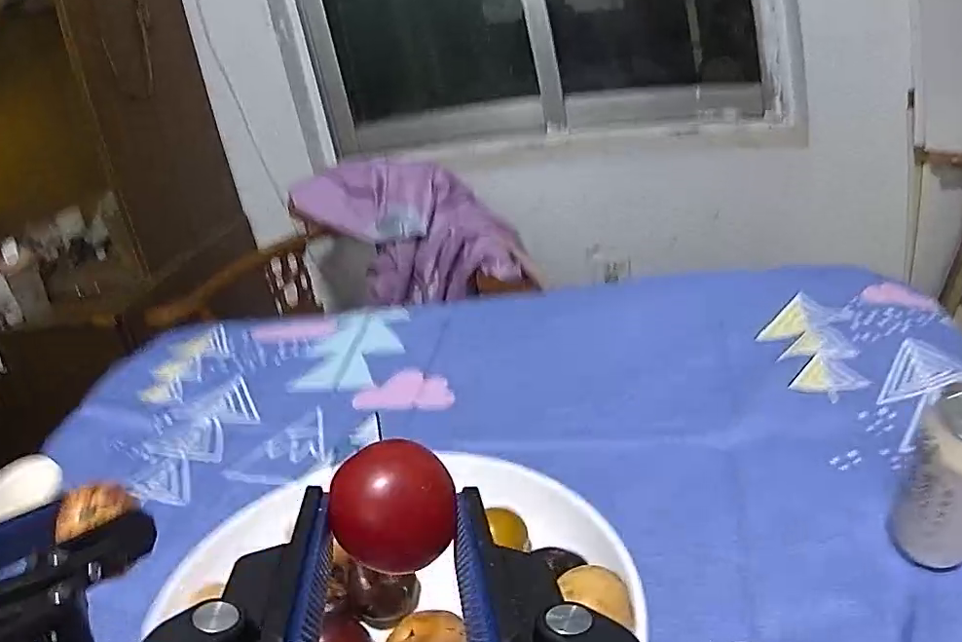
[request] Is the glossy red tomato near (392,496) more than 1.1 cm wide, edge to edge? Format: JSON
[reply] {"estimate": true}
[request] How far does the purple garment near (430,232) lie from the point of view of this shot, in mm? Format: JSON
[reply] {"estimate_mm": 1058}
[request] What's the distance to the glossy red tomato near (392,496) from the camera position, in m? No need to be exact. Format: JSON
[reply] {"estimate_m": 0.11}
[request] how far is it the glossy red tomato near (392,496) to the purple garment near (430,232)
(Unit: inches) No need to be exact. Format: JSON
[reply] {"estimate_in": 39}
